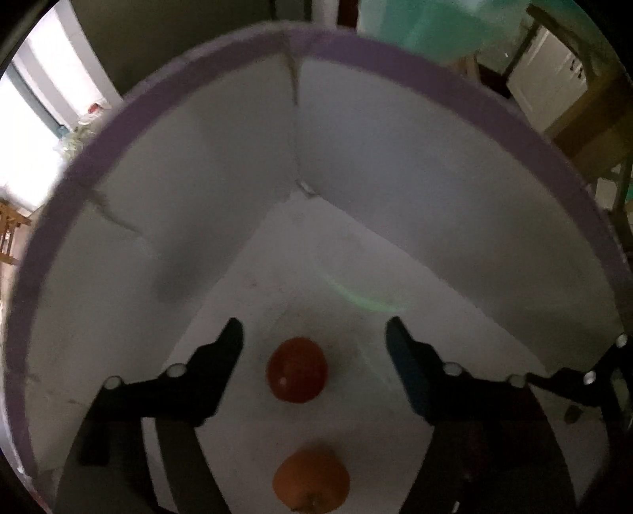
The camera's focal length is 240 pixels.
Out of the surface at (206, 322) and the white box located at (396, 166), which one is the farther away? The surface at (206, 322) is the more distant one.
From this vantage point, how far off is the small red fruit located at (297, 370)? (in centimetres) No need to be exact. About 11 centimetres from the camera.
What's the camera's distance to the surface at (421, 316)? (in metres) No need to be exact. The depth is 0.15 metres.
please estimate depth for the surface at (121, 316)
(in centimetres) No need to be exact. Around 9 centimetres.
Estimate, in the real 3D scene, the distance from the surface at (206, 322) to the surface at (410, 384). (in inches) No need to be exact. It comes to 5 inches.
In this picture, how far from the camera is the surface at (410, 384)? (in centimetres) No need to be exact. The camera is 8 centimetres from the surface at (410, 384).
